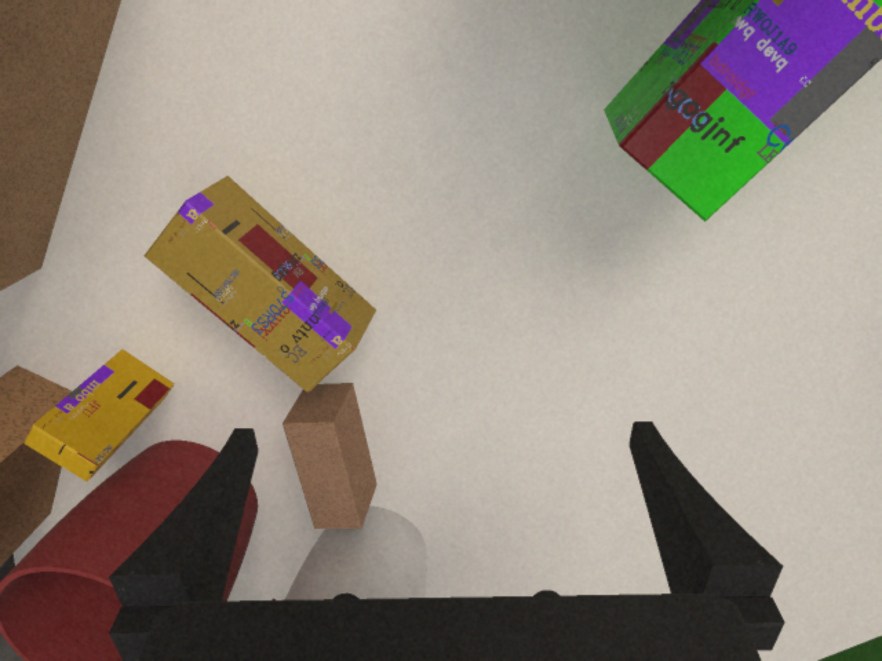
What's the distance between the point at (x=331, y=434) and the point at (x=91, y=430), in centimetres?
About 9.3 centimetres.
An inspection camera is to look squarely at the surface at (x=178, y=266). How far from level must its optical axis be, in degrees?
About 90 deg.
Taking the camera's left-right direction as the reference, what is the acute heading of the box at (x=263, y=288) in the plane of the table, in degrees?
About 44 deg.
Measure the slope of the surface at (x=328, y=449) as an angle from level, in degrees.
About 0 deg.
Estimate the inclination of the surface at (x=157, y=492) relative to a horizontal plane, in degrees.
About 85 deg.
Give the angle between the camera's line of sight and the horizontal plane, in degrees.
About 60 deg.
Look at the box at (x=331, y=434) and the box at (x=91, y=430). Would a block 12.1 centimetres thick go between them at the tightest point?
No.
